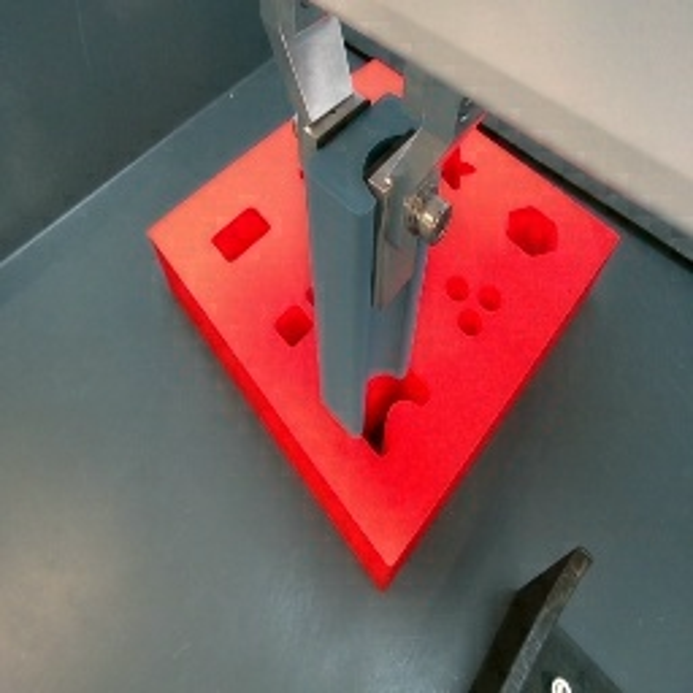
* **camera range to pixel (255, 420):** 0.28 metres.
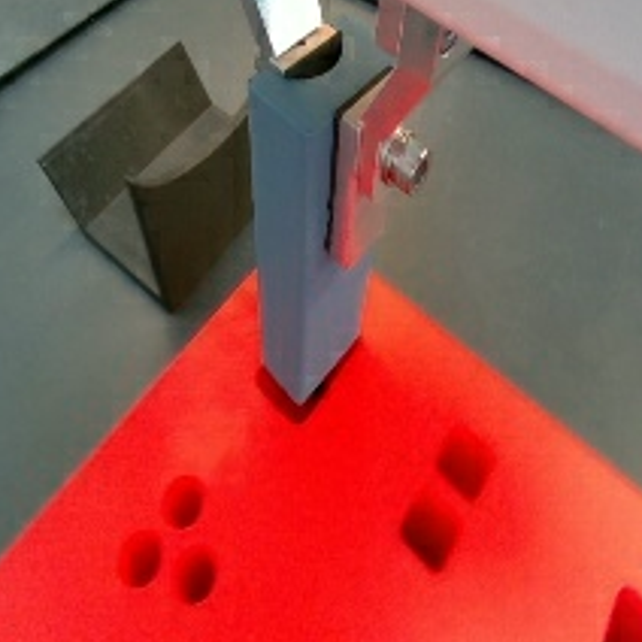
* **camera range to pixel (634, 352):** 0.27 metres.
